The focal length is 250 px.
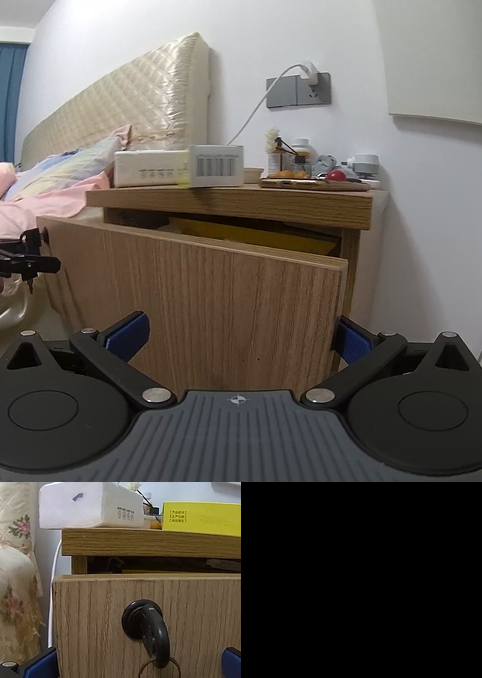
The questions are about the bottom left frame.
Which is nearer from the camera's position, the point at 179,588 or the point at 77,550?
the point at 179,588

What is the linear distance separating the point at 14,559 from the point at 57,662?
1.011 feet

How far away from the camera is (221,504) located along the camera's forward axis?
27.2 cm

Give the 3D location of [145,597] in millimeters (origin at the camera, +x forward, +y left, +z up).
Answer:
(125, -13, -9)

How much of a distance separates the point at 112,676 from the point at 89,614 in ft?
0.121

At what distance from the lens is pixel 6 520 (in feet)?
1.598

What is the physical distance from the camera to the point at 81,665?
124 mm

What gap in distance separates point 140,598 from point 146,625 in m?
0.015

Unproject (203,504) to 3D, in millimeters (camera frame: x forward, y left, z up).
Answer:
(284, -101, 93)

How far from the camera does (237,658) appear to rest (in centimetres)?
11.2

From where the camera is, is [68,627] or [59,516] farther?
[59,516]

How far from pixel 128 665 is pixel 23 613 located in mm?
257

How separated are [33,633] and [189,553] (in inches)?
10.26

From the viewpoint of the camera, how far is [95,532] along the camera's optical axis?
0.215m

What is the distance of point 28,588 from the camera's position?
1.325ft

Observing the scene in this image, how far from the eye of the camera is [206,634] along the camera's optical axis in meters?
0.133

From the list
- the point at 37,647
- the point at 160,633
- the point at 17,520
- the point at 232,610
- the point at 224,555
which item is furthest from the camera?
the point at 17,520

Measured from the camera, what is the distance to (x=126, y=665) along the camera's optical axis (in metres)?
0.127

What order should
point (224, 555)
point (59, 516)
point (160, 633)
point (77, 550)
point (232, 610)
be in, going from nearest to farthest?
1. point (160, 633)
2. point (232, 610)
3. point (77, 550)
4. point (224, 555)
5. point (59, 516)

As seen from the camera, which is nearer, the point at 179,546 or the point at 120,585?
the point at 120,585

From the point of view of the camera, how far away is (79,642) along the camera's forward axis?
12.2cm

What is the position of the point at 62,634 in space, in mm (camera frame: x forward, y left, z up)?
(121, 30, -27)
